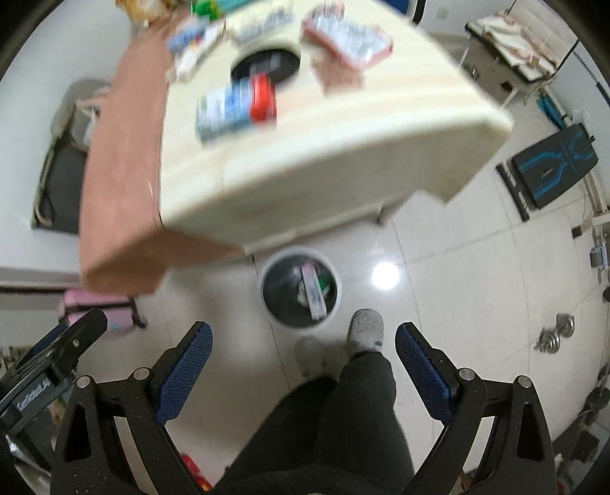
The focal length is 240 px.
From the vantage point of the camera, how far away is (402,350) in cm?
10.2

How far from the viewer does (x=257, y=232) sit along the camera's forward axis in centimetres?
38.6

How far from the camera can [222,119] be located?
207mm

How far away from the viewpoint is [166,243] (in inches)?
12.11

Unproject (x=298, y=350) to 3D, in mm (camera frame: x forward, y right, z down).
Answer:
(862, -14, 355)

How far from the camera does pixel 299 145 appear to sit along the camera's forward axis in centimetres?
21.3

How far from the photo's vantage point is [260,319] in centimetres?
92.7

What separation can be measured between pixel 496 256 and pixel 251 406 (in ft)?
4.227

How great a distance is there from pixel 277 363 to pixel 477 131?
972 millimetres

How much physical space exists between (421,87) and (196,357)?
31.9 centimetres

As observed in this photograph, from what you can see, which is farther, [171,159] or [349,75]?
[171,159]

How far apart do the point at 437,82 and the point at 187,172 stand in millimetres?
322

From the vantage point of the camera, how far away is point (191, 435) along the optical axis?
3.163 ft

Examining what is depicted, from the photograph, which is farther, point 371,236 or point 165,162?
point 371,236

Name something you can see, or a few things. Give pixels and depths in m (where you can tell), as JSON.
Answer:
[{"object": "black round dish", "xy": [267, 65], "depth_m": 0.225}, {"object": "pink box", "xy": [347, 34]}, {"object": "long pink-white box", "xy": [315, 293], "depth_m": 0.694}, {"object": "white round bin", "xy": [268, 304], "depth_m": 0.693}, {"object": "blue-white-red packet", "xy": [236, 104], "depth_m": 0.204}]

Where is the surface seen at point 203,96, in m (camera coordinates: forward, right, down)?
(0.251, -0.140, -0.229)

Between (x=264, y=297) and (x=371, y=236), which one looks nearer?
(x=264, y=297)

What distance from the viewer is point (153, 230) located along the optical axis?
25.5cm
